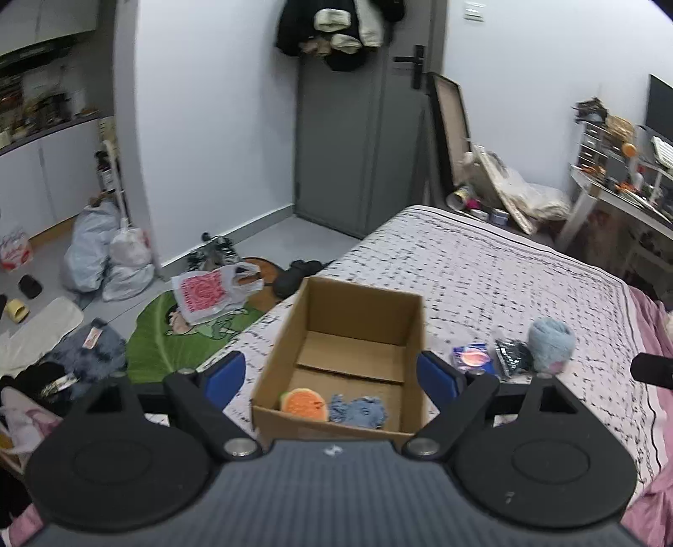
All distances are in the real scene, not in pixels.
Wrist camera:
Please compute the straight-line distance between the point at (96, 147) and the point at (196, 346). approx. 1776 mm
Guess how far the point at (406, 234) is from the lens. approx. 720 mm
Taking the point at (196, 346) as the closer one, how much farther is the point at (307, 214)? approx. 875 mm
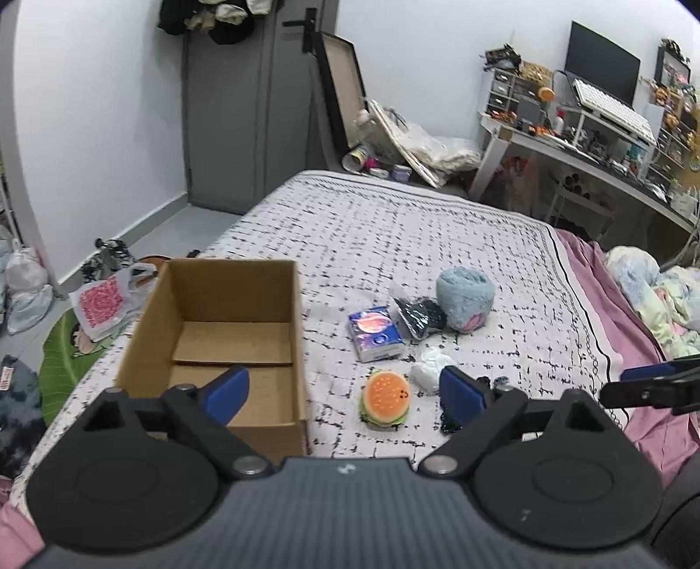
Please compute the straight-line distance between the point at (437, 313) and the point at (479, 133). approx. 993 mm
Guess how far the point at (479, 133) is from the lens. approx. 1067 mm
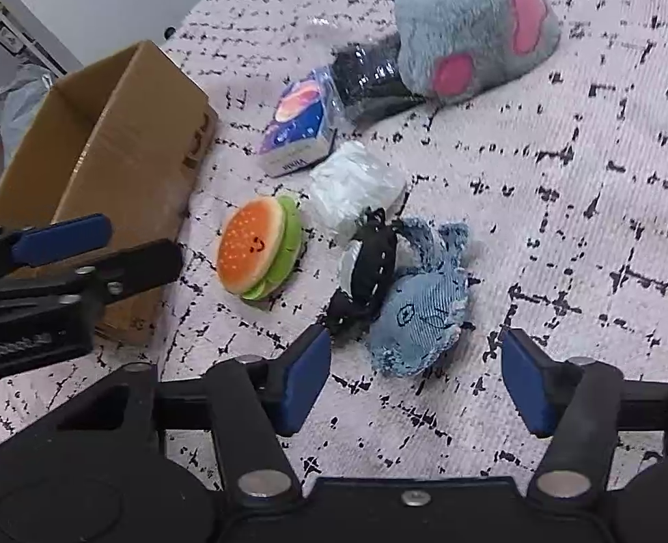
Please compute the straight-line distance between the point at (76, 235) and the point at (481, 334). approx. 201 mm
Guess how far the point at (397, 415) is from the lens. approx. 216 mm
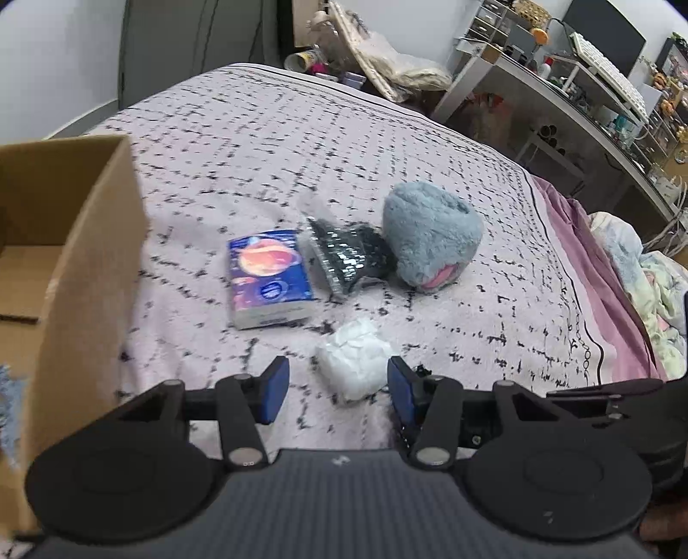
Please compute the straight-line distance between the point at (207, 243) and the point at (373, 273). approx. 129 mm
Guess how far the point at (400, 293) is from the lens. approx. 235 mm
